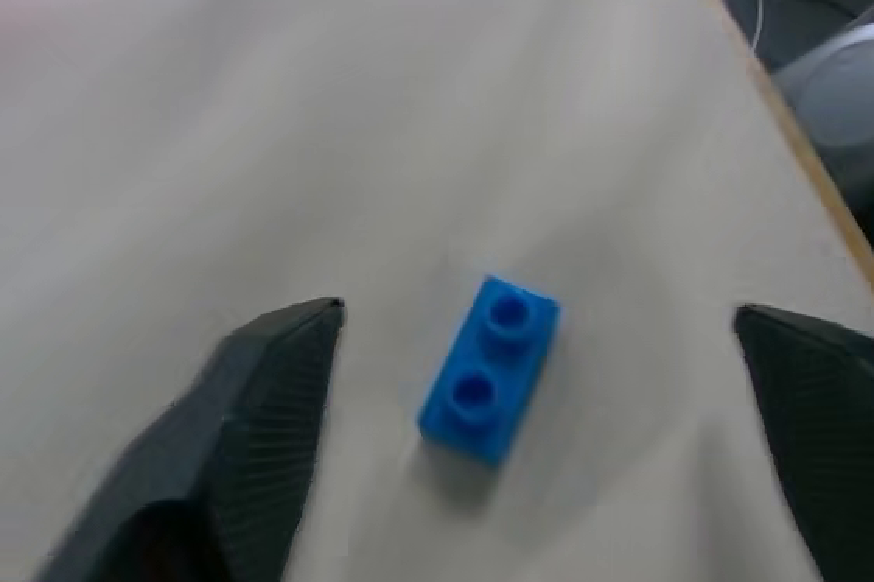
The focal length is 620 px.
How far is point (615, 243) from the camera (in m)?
0.13
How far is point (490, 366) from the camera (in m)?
0.12
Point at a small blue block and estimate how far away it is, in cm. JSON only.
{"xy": [490, 369], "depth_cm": 11.5}
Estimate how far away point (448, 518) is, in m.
0.11
